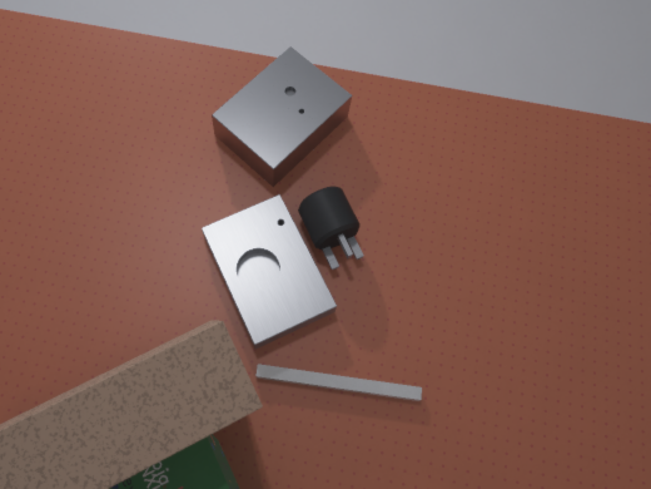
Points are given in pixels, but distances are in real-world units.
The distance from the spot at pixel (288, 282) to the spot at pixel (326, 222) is 0.055 metres.
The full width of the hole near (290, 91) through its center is 0.010 metres.
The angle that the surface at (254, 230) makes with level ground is 0°.
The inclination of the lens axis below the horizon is 70°.
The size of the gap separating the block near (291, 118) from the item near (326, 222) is 0.033 metres.
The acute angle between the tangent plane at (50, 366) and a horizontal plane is 0°.
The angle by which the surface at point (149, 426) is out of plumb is 76°.
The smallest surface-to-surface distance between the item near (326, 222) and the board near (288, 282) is 0.006 metres.
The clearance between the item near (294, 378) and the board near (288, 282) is 0.012 metres.
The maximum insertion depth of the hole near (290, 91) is 0.006 metres.
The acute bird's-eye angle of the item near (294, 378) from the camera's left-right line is 6°.
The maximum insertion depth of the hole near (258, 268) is 0.011 metres.
